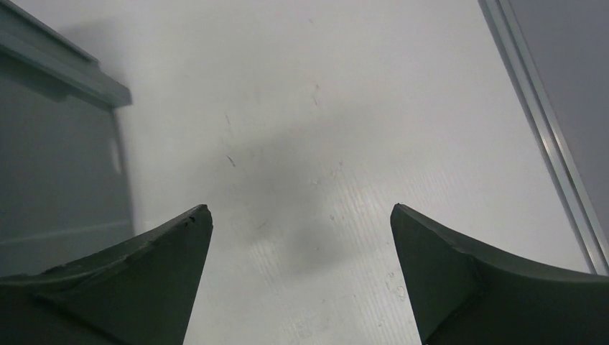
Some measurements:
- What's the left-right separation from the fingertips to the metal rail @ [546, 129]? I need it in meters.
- Right 0.25 m
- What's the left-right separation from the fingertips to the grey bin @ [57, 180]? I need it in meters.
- Left 0.16 m
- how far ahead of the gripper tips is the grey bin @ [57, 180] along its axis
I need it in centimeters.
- Roughly 5 cm
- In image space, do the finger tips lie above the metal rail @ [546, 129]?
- No
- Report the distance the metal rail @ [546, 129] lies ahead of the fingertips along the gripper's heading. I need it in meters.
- Roughly 0.15 m
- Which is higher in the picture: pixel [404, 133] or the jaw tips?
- Pixel [404, 133]
